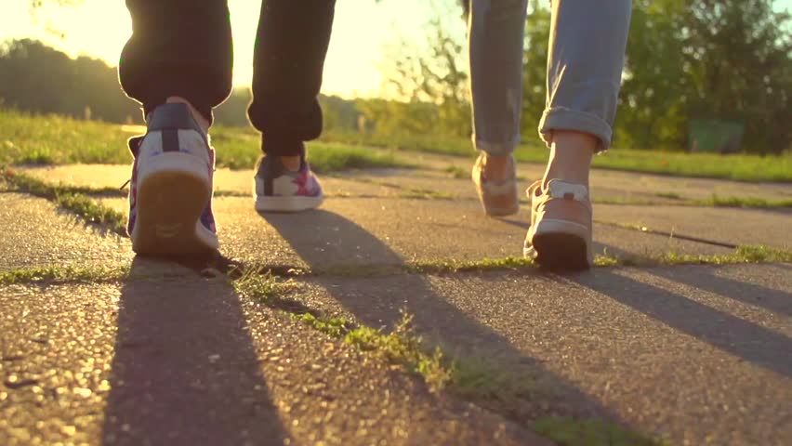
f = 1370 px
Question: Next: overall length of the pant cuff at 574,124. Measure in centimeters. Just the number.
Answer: 11.4

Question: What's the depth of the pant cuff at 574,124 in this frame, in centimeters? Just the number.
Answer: 215.1

